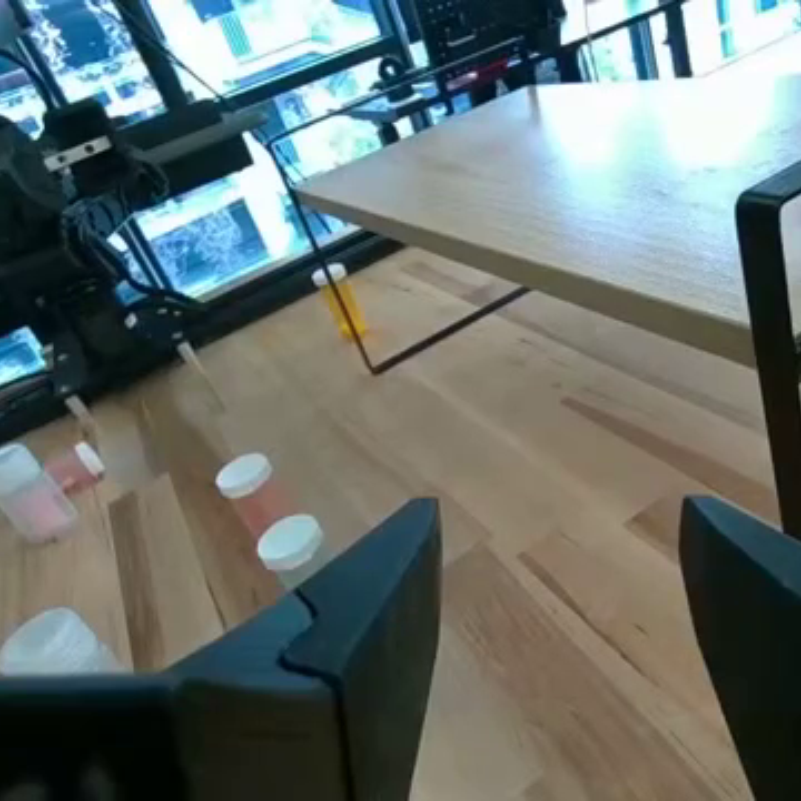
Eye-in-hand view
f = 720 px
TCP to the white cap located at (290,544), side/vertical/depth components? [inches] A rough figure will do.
Relative to the gripper's fingertips, the white cap located at (290,544) is positioned 4 inches left, 4 inches down and 6 inches forward.
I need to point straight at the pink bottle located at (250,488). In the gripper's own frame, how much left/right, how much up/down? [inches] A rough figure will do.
Aligning the claw with the pink bottle located at (250,488) in the tool frame takes 5 inches left and 4 inches down.
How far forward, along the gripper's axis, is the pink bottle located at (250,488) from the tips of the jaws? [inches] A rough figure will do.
To be level with the pink bottle located at (250,488), the gripper must still advance 8 inches.
